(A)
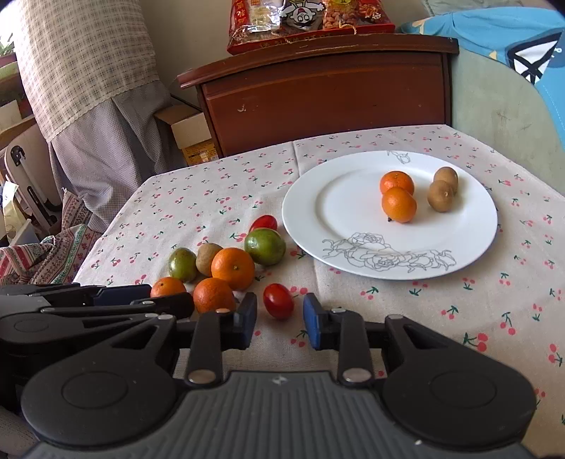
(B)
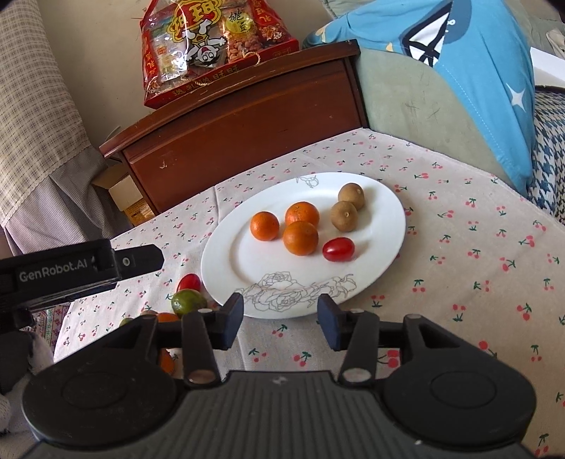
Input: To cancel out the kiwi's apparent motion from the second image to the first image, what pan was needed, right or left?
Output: Right
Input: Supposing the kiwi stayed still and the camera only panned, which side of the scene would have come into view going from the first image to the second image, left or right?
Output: Right
